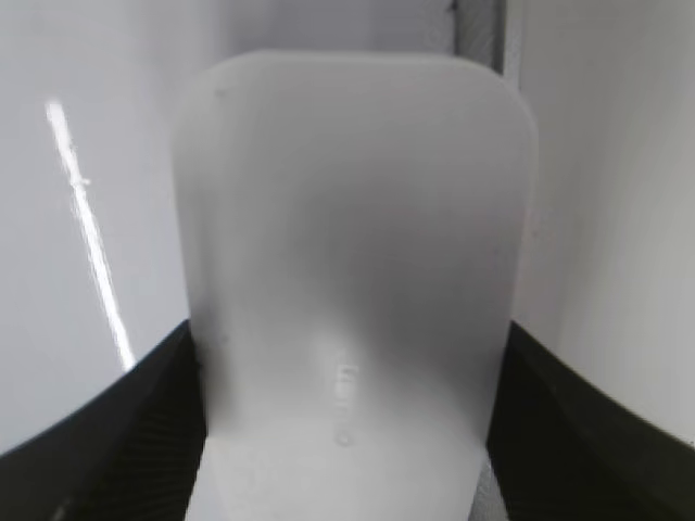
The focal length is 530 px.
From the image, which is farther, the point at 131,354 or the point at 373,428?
the point at 131,354

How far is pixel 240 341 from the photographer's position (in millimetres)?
105

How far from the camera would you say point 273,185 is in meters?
0.094

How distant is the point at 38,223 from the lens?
18.9 cm

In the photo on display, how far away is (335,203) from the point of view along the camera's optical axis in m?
0.094

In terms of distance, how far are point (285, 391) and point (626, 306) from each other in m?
0.130

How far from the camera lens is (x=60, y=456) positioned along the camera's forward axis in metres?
0.071

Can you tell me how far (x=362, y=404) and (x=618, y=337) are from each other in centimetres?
11.9

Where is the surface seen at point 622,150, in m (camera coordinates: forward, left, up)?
(0.164, -0.083, 0.028)

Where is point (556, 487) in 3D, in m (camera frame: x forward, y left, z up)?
(0.078, -0.030, -0.036)

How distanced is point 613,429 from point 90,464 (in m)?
0.070

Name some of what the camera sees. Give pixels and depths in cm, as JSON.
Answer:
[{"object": "eraser", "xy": [348, 217], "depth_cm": 9.5}]

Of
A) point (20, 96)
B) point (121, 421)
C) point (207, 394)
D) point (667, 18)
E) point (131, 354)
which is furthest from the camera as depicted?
point (131, 354)

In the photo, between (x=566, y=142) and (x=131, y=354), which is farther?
(x=131, y=354)

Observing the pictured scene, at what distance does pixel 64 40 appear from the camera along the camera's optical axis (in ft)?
0.540

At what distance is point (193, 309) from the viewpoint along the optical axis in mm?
107

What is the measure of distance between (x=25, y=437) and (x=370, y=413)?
192mm

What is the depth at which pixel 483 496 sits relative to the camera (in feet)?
0.729
